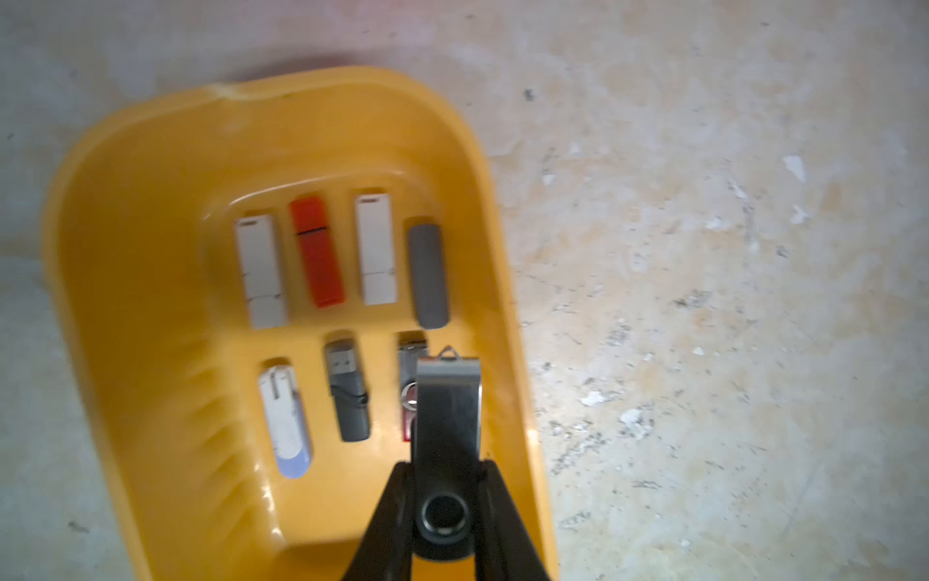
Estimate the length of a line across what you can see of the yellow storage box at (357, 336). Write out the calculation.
True size: about 16.7 cm
Opposite edges: (77, 384), (515, 310)
Size in pixels = sqrt((515 - 77)^2 + (384 - 310)^2) = 444 px
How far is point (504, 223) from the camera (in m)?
0.192
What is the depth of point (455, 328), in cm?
19.0
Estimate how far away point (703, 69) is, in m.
0.196
